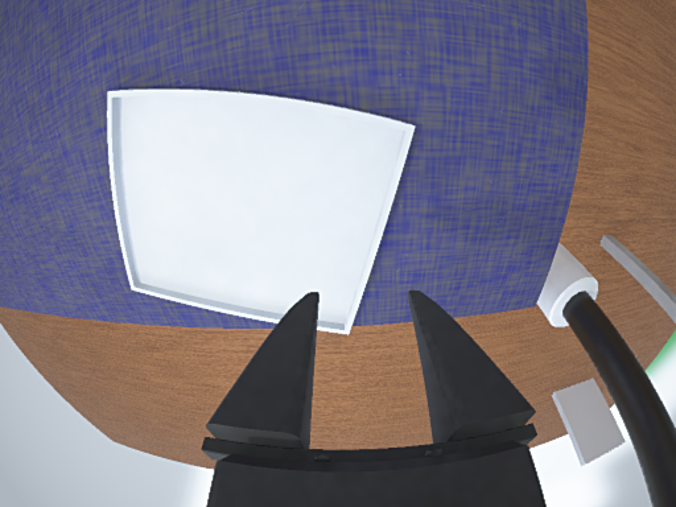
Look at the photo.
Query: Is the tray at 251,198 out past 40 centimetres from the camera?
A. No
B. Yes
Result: A. No
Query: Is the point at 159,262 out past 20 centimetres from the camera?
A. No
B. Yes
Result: B. Yes
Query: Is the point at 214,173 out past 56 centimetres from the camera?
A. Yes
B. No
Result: B. No
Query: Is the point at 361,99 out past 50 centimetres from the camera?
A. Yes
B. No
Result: B. No
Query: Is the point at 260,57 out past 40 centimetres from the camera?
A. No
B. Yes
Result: A. No
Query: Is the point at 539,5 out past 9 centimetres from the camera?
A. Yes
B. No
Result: A. Yes
